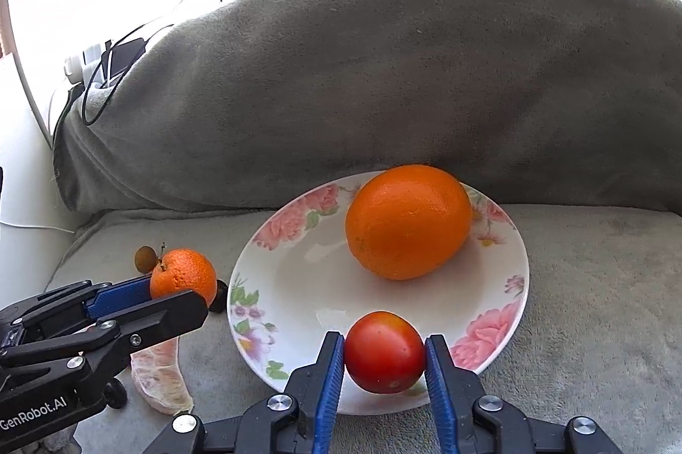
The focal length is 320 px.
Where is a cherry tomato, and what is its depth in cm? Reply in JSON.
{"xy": [383, 347], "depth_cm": 10.9}
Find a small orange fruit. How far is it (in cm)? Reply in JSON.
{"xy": [408, 219], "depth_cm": 16.3}
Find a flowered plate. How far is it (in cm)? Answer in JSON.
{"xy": [296, 284], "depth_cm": 20.4}
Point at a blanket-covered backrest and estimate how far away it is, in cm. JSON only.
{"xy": [549, 82], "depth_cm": 15.7}
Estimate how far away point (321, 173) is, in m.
0.256
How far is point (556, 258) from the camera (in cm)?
19.3
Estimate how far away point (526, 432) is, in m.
0.064
